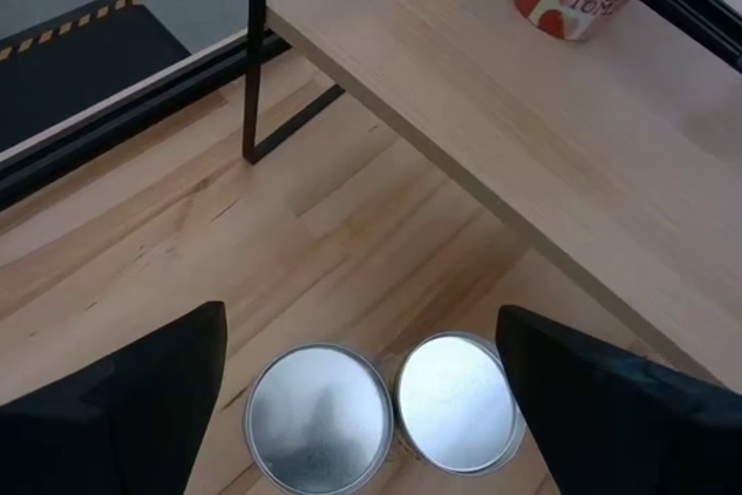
How far are the pincers' tips from the can at (318, 417)?
A) 43.1 centimeters
B) 84.4 centimeters
C) 11.2 centimeters
D) 22.0 centimeters
C) 11.2 centimeters
